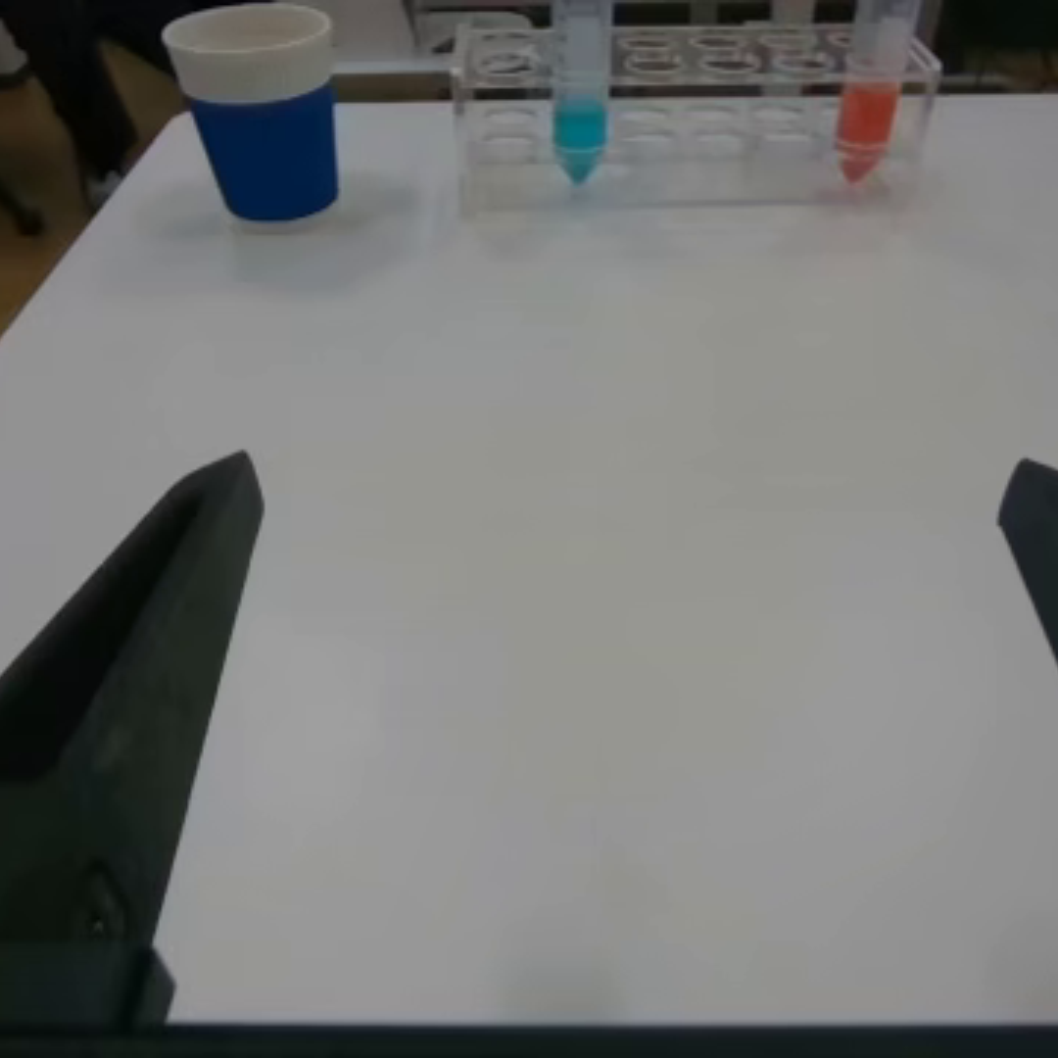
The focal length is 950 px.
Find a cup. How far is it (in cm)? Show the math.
Location: (251, 48)
Edges: (195, 116), (333, 110)
Size in pixels = sqrt((333 - 195)**2 + (116 - 110)**2) = 138 px
True size ~ 6.5 cm
Depth = focal length * true size / size in pixels = 950 * 6.5 / 138 = 44.7 cm
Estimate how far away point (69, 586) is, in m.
0.314
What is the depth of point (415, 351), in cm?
41.0
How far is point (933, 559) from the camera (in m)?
0.317
